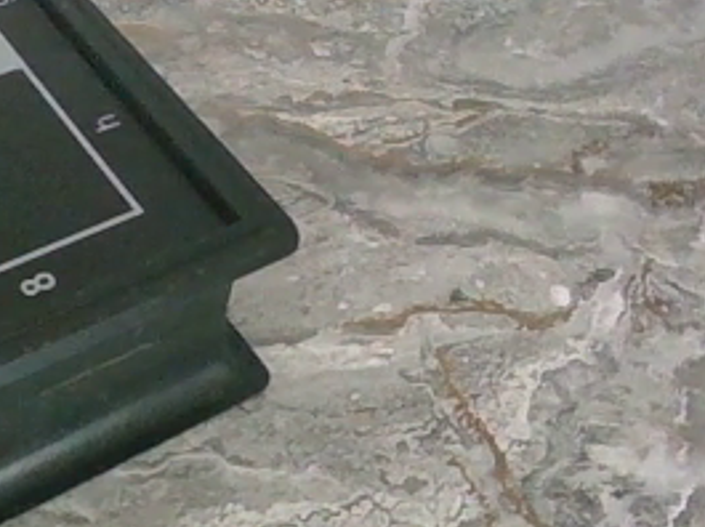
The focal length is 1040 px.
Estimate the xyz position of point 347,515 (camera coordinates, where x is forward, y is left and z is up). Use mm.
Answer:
(177, 1, -42)

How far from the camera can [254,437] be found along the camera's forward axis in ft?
0.601

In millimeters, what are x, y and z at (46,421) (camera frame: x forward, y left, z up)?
(158, 48, -25)

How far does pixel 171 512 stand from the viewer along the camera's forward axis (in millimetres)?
171

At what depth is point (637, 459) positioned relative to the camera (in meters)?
0.196

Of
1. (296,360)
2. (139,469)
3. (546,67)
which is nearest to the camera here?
(139,469)

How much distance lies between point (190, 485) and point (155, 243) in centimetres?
4.5

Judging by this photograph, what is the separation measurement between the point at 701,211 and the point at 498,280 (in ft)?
0.178

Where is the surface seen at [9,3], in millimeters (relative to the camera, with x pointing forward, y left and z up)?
(186, 64, 49)

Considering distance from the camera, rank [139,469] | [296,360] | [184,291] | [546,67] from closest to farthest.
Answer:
[184,291]
[139,469]
[296,360]
[546,67]

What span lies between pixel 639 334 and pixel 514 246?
0.030 metres

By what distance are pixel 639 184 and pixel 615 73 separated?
0.040m

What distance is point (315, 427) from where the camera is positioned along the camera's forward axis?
0.615 feet

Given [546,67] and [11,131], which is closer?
[11,131]

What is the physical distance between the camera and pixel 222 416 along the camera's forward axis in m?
0.184

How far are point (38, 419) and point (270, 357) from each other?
0.051 m

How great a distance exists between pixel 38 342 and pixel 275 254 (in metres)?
0.039

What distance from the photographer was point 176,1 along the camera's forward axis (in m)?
0.263

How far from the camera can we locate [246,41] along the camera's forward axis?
0.841ft

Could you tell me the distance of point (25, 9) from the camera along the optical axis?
18.6 centimetres

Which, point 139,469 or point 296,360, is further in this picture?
point 296,360

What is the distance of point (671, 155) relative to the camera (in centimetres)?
25.4

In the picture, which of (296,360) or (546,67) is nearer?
(296,360)
